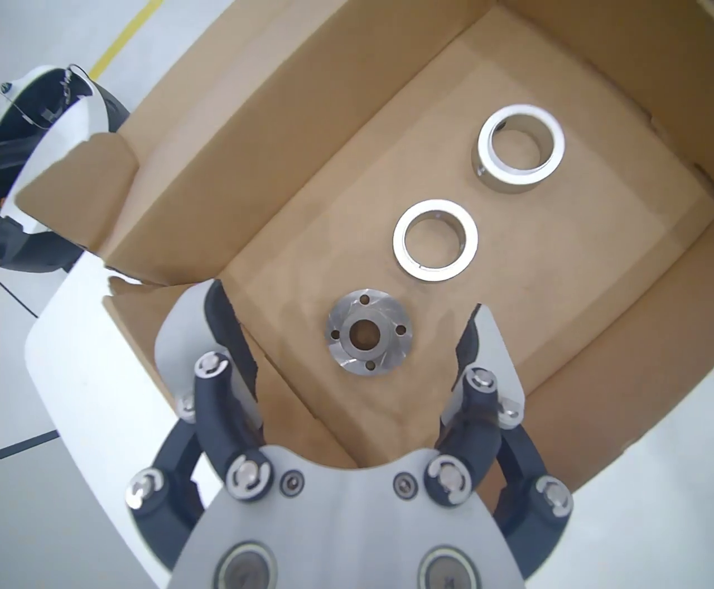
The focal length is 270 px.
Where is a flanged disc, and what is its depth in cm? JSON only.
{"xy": [367, 337], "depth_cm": 17.5}
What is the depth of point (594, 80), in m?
0.151
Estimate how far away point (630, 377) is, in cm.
11.2
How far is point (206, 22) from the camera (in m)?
1.010
